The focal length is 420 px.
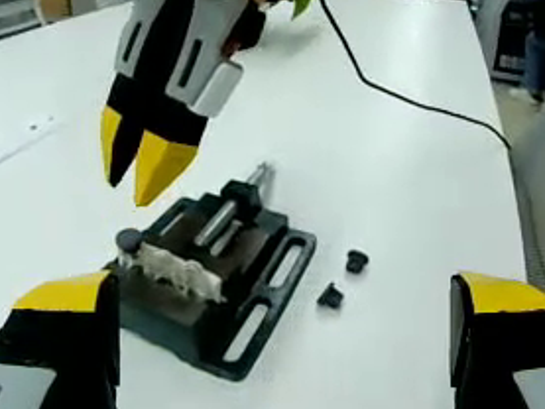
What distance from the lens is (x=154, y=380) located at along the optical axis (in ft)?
0.81

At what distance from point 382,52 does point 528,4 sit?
7.555ft

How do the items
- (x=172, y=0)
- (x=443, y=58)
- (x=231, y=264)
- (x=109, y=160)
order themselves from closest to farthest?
(x=172, y=0)
(x=109, y=160)
(x=231, y=264)
(x=443, y=58)

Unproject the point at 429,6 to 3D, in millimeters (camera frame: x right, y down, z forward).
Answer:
(591, -704, 1326)

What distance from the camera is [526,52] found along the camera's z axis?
7.805 ft

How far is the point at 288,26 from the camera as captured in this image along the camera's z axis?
1014 mm

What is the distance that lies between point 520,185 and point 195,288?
379 millimetres

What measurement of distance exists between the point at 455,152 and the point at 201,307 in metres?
0.38

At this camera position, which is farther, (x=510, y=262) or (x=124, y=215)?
(x=124, y=215)

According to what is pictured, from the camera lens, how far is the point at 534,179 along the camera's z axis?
401mm

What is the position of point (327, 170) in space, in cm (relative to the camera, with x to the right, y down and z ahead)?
(6.1, -3.7, 45.6)

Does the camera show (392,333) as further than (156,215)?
No

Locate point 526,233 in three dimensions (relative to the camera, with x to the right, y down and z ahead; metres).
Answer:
(0.258, 0.043, 0.373)

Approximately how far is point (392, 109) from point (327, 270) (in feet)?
1.16

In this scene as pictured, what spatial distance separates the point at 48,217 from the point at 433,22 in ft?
3.86

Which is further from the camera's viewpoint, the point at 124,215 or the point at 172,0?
the point at 124,215

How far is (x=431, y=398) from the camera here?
0.23 m

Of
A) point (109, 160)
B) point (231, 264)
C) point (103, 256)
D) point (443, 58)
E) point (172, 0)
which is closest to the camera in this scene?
point (172, 0)

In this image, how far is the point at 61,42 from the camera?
0.87 m

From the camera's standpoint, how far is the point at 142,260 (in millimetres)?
266

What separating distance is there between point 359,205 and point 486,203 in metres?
0.14

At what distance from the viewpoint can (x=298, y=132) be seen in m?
0.52

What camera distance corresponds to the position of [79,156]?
45.7 centimetres
